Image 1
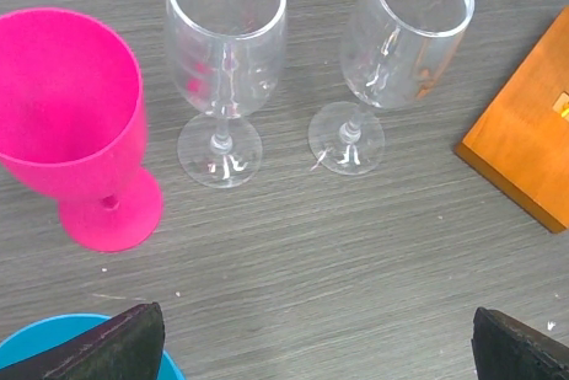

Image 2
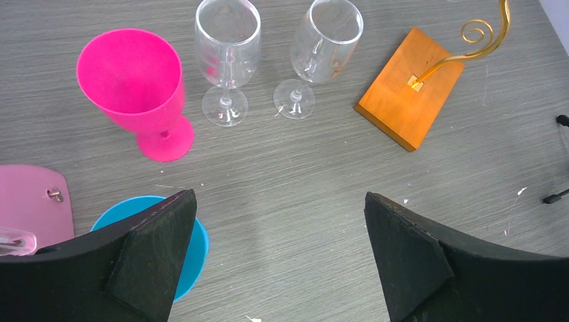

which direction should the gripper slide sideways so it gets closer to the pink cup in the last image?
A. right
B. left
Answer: B. left
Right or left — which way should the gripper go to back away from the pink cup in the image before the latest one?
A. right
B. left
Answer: A. right
